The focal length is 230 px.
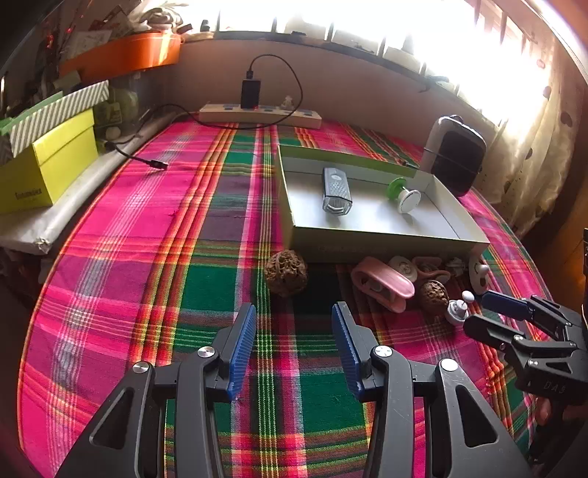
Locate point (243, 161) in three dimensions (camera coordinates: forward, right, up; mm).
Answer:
(269, -63, 112)

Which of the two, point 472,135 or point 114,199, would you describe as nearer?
point 114,199

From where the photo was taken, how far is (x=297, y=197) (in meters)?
0.228

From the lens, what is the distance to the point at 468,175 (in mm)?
296

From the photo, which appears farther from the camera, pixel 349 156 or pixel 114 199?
pixel 349 156

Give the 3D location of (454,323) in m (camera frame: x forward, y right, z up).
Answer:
(0.143, 0.132, -0.060)

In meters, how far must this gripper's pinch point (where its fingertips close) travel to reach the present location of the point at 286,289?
0.013

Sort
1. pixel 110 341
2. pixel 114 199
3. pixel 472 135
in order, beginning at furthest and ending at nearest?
pixel 472 135
pixel 114 199
pixel 110 341

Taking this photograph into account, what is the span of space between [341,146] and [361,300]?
0.312 metres

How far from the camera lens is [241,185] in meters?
0.231

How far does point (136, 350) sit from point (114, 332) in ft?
0.071

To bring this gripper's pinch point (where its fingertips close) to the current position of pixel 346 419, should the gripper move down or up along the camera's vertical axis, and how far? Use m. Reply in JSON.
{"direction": "down", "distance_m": 0.061}

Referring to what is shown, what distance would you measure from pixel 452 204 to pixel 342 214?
176 millimetres

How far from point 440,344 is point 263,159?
0.282 m

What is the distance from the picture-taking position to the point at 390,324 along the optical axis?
14.7 centimetres

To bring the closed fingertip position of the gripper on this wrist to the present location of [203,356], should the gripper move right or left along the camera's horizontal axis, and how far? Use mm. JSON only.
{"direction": "left", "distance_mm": 33}

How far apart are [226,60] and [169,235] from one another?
0.483 meters

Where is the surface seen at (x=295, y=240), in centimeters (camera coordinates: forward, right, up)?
(15.0, 0.1, 0.6)

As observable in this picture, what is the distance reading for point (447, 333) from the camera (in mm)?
146

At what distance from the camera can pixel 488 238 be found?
0.269 m

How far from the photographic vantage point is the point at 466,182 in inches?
11.99

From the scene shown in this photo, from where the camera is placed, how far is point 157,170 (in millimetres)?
232

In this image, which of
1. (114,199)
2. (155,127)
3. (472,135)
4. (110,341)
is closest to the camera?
(110,341)

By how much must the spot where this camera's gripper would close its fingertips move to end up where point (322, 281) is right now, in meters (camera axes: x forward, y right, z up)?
(0.034, 0.022, 0.012)

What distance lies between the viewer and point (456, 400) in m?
0.046

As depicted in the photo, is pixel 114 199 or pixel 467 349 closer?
pixel 467 349

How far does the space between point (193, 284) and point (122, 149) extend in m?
0.324
